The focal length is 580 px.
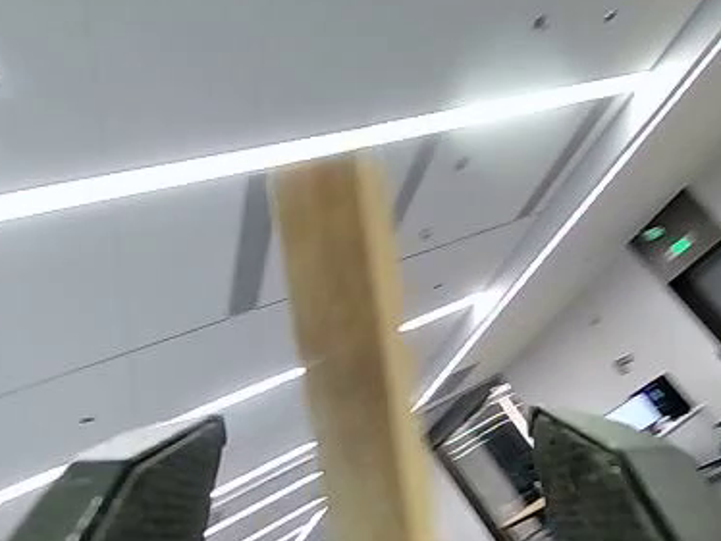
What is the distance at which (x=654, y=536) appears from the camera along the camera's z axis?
2.30 inches

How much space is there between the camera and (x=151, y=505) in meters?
0.073

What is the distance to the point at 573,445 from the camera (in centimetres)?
7.8

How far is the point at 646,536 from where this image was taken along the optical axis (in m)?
0.059

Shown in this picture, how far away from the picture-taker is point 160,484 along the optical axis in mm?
76

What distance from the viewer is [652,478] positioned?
65 mm

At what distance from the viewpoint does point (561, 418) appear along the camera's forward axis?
8.4 cm
